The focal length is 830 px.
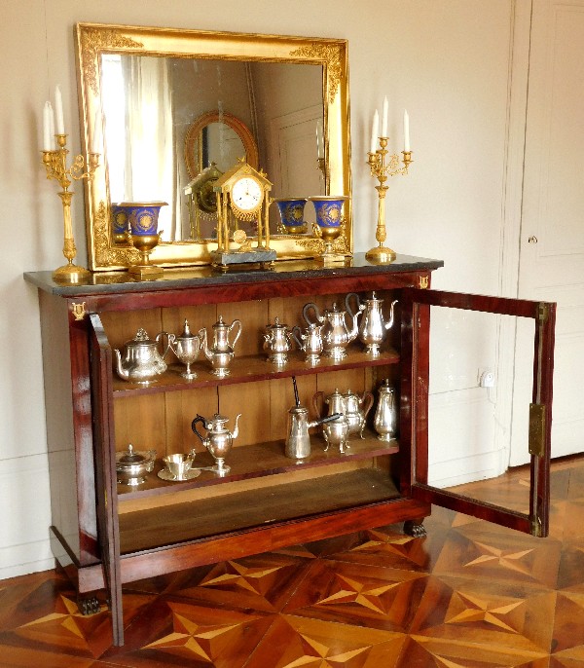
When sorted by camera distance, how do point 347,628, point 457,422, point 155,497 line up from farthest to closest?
point 457,422 → point 155,497 → point 347,628

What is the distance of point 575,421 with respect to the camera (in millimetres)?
4395

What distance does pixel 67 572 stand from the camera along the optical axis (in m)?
3.09

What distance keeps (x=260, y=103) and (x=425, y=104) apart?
33.4 inches

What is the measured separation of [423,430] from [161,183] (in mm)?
1445

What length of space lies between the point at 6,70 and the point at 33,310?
0.85m

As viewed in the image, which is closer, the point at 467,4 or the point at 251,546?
the point at 251,546

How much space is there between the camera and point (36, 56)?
2.93 m

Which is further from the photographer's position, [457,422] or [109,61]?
[457,422]

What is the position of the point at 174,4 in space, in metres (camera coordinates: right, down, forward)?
(-0.44, -1.24, 3.12)

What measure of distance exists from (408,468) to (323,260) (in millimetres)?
929

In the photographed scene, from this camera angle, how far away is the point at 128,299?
275 cm

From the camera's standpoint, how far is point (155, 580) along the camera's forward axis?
124 inches

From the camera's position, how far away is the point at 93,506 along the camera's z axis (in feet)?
9.32

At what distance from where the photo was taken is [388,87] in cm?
359

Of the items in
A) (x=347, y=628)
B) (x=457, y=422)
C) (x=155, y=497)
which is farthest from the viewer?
(x=457, y=422)

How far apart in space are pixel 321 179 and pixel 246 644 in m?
1.84

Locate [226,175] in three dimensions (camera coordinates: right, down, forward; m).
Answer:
(-0.25, -0.60, 3.14)

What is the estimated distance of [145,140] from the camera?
3.07 meters

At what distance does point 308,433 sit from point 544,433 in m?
0.90

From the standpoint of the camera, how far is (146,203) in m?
2.96

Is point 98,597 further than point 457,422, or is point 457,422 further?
point 457,422

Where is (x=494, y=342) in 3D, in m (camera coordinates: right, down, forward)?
(0.99, 0.04, 4.02)
